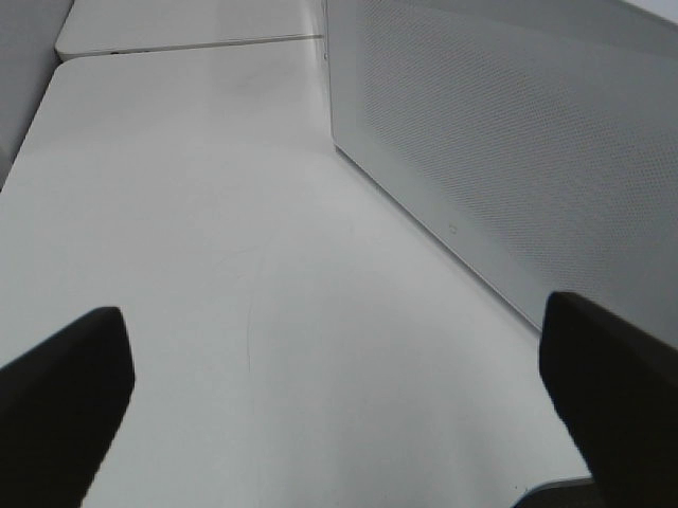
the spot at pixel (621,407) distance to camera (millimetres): 92
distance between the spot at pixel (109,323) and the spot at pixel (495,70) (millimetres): 266
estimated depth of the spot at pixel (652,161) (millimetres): 249
